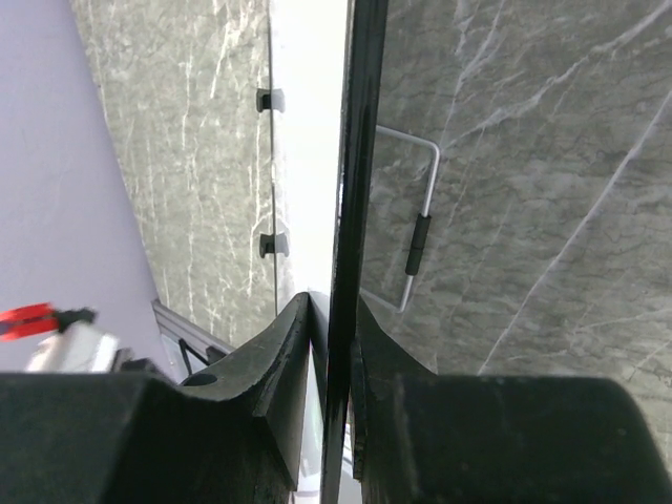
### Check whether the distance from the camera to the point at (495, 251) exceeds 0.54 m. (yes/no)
No

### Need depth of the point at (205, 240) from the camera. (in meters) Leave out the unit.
0.567

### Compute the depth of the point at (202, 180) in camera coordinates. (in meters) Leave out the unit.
0.514

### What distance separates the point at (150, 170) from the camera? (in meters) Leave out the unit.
0.600

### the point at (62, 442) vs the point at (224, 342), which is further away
point at (224, 342)

